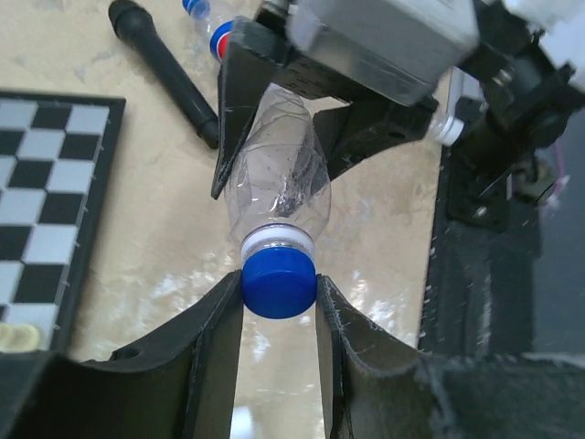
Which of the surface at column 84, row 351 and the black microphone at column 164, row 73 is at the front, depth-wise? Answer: the surface at column 84, row 351
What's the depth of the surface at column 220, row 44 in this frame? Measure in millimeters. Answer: 414 mm
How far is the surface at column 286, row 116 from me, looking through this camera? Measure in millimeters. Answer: 187 mm
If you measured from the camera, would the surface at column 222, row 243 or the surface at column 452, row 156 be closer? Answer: the surface at column 222, row 243
